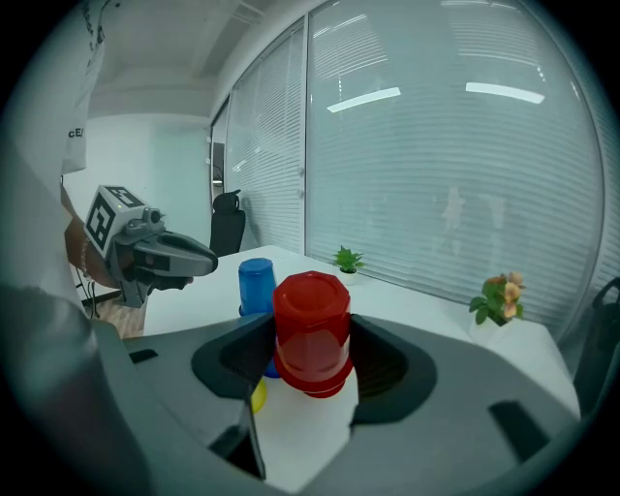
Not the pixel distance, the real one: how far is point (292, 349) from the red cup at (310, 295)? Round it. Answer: 4 centimetres
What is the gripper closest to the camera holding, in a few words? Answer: A red plastic cup
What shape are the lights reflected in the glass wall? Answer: They are long, narrow strips.
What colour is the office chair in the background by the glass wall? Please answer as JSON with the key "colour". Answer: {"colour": "black"}
